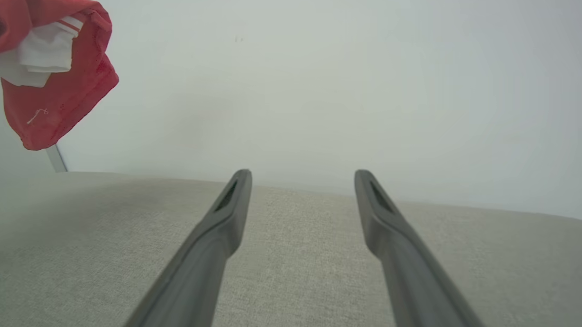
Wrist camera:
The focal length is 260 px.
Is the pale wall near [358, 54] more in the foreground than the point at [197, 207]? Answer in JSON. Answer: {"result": false}
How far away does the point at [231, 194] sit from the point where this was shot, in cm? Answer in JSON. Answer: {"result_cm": 9.5}
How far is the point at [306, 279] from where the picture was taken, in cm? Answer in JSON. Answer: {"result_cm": 25.8}
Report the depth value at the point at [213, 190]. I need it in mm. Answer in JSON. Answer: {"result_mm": 457}
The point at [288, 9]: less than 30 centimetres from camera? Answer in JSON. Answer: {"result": false}
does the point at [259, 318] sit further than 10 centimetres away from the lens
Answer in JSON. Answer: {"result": true}
